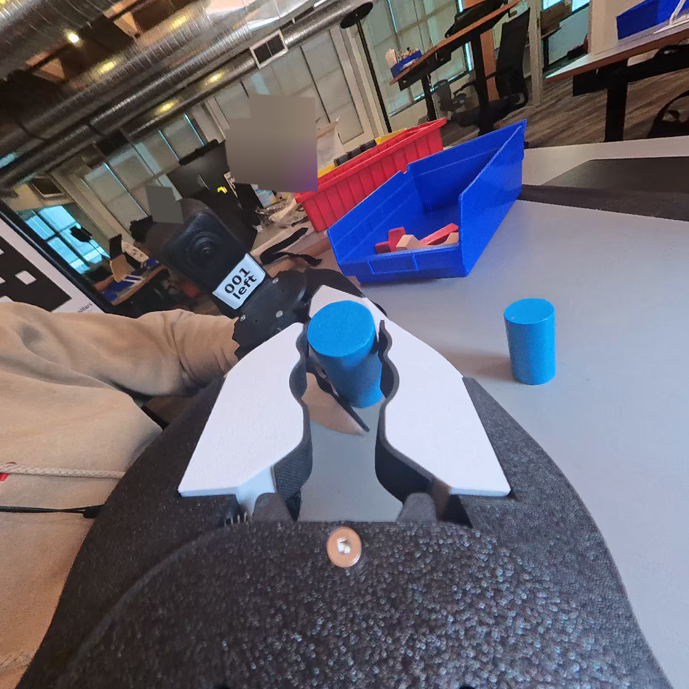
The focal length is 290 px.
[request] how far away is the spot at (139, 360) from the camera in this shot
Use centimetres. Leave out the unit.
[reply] 37.0
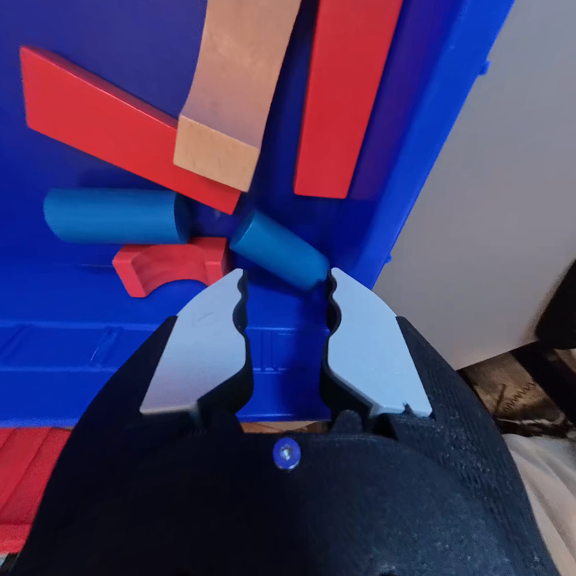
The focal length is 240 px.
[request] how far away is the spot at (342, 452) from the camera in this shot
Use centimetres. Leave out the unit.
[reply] 5.0
